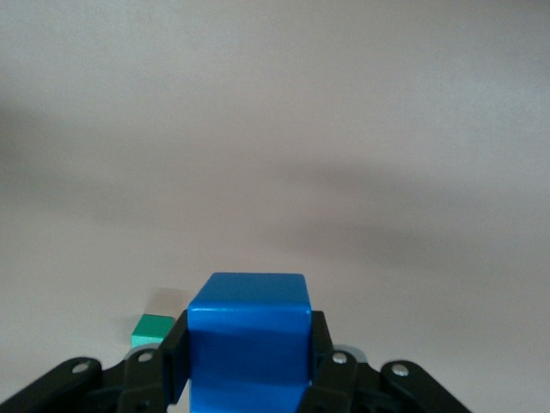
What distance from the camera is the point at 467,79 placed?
0.424 meters

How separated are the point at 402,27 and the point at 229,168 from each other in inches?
10.96

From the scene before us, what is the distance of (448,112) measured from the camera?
0.437m

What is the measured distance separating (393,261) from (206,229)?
0.941 ft

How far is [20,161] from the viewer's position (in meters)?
0.445

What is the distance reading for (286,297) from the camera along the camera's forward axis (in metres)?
0.136

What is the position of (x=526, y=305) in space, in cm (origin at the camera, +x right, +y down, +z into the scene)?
(41.3, 16.1, 54.5)

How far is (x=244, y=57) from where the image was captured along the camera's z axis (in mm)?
409

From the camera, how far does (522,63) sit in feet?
1.374

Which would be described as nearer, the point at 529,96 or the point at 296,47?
the point at 296,47

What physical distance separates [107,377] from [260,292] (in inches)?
2.44

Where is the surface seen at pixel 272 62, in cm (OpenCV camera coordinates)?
(-0.5, -18.0, 41.1)

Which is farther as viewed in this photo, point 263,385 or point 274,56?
point 274,56

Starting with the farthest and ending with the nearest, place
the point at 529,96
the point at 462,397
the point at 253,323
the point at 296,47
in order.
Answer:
the point at 462,397
the point at 529,96
the point at 296,47
the point at 253,323

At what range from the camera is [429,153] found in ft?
1.494

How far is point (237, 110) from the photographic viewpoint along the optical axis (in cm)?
43.0

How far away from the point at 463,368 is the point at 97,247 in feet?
2.129

